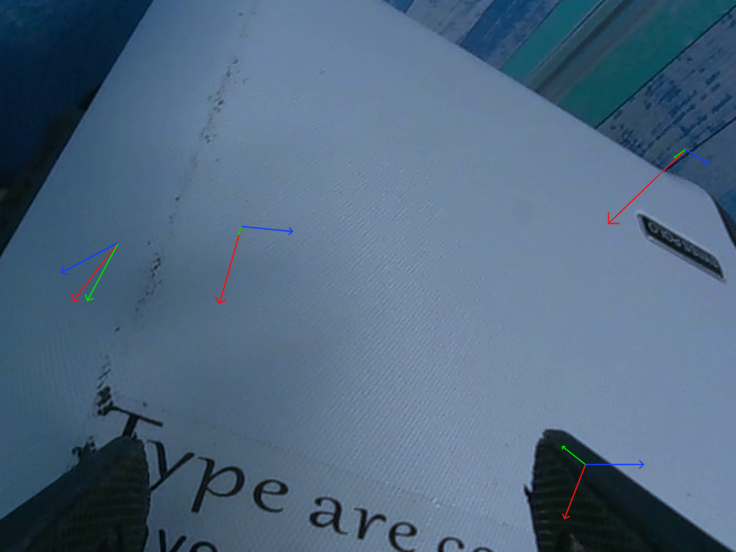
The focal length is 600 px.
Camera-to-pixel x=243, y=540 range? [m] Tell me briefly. Its depth is about 0.122 m.
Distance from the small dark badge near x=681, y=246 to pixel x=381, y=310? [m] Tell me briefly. About 0.187 m apart.
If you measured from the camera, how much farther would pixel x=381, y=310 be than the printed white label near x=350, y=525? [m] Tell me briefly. It's 0.034 m deeper.
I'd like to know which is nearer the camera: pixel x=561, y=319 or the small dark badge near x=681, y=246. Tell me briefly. Pixel x=561, y=319, I think.
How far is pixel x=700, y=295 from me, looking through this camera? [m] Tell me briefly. Maybe 0.274 m.
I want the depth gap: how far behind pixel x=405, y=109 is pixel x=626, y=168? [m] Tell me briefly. Roughly 0.073 m farther from the camera.
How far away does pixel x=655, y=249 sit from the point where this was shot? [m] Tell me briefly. Pixel x=655, y=249 sits about 0.271 m away.
